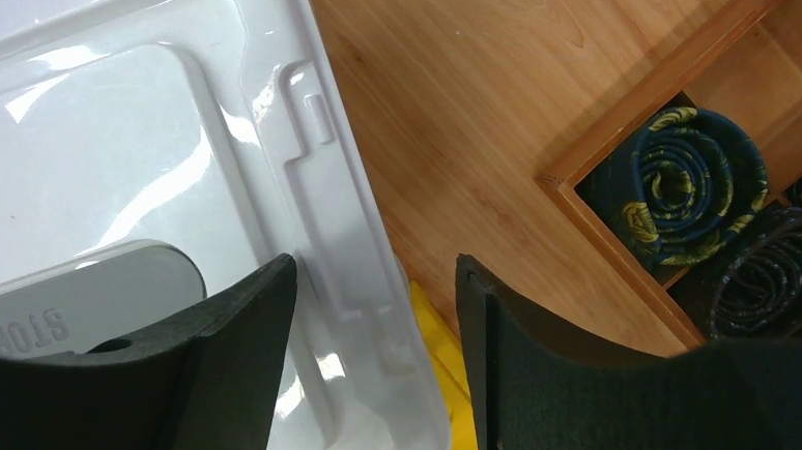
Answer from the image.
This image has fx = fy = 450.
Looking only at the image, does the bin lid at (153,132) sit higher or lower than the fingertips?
Higher.
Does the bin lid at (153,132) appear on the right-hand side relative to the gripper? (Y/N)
N.
